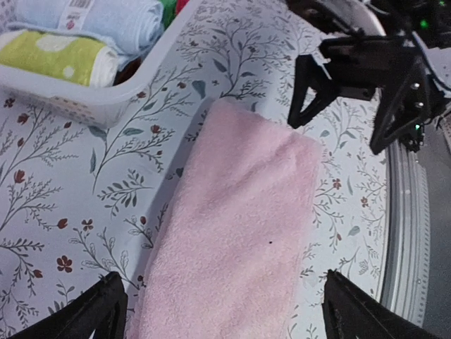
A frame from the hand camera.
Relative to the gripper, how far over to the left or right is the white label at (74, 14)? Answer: left 14.5 cm
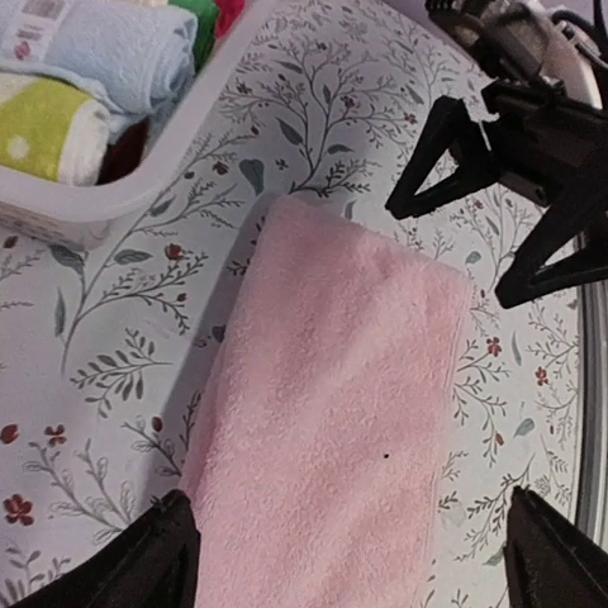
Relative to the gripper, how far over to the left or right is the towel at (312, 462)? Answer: left 2.1 cm
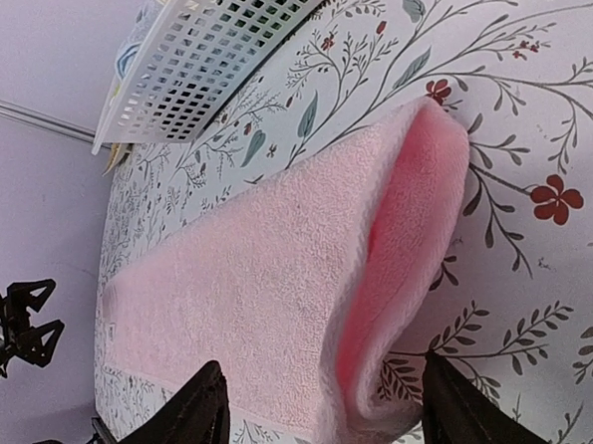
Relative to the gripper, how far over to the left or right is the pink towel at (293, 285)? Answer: left 1.5 cm
